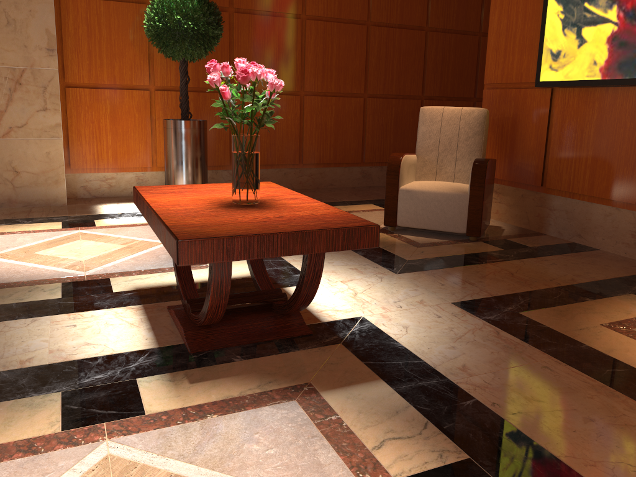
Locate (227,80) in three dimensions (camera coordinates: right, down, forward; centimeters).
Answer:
(-37, -55, 222)

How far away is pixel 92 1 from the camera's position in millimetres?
5044

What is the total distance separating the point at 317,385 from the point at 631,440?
98cm

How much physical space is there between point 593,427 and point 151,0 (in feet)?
15.0

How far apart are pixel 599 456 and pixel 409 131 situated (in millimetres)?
5457

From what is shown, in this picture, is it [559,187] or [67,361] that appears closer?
[67,361]

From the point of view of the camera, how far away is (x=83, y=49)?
16.7 feet

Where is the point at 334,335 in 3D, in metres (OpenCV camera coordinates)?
(0.07, 0.50, 2.33)

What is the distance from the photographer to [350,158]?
6460mm

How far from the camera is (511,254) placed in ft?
12.2

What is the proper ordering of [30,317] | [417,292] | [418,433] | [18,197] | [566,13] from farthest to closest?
[18,197] > [566,13] > [417,292] > [30,317] > [418,433]

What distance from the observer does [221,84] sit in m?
2.21

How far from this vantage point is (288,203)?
2365 millimetres

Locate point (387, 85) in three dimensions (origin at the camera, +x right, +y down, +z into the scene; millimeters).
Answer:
(823, -1543, 6479)

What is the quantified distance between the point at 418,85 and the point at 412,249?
3469 mm

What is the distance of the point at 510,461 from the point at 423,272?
1762mm

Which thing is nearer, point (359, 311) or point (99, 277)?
point (359, 311)

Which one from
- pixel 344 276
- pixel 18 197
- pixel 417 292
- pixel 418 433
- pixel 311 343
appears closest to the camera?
pixel 418 433

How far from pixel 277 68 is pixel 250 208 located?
3990 millimetres

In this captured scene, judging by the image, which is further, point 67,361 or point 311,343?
point 311,343

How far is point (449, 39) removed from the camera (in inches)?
264

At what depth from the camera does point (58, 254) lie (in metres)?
3.40

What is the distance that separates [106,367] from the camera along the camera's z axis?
6.55 feet
